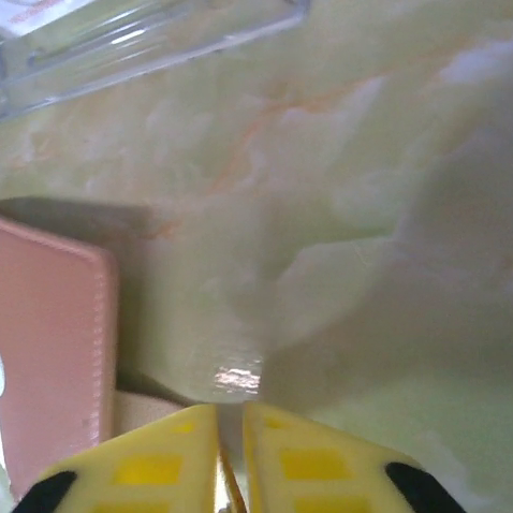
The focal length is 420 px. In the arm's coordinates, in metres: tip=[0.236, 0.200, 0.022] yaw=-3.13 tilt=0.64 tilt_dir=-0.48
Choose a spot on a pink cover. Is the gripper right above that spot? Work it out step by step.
Pink cover: pixel (46, 354)
Spot straight below the gripper: (253, 401)
Offset right in the picture ≈ -0.060 m
Offset up in the picture ≈ 0.006 m
Picture right, in the arm's axes = (cos(yaw), sin(yaw)) = (cos(-3.13), sin(-3.13)) = (-1.000, -0.012)
Picture up, in the arm's axes = (-sin(yaw), cos(yaw)) = (0.012, -1.000)
Move = offset right * picture right + offset up * picture up = -0.060 * (-1.000, -0.012) + 0.006 * (0.012, -1.000) = (0.060, -0.005) m
Goal = tip + move = (0.236, 0.200) + (0.060, -0.005) = (0.296, 0.195) m
Length of the move = sqrt(0.060^2 + (-0.005)^2) = 0.060 m
Lined up (within 0.02 m)? 0.060 >= 0.02, so no
